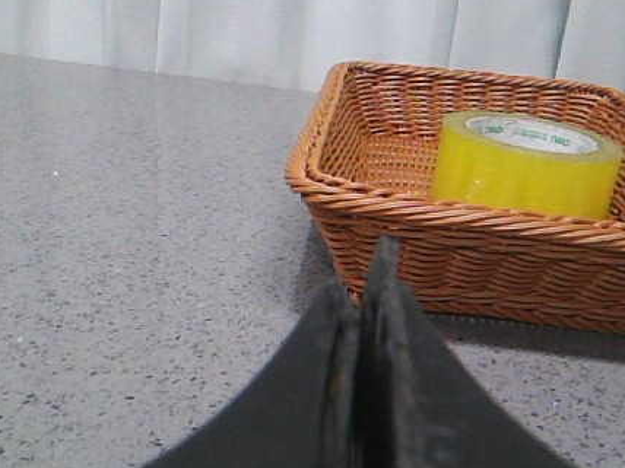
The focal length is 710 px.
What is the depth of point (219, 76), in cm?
79.1
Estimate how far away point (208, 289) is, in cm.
34.5
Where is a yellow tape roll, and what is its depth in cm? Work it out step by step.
Position in the image: (500, 159)
Endpoints: (438, 151), (616, 175)
Apparent size = sqrt((616 - 438)^2 + (175 - 151)^2) = 180 px
Physical size ≈ 10.4 cm
Depth = focal length * physical size / apparent size = 710 * 10.4 / 180 = 41.0 cm
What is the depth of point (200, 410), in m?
0.261
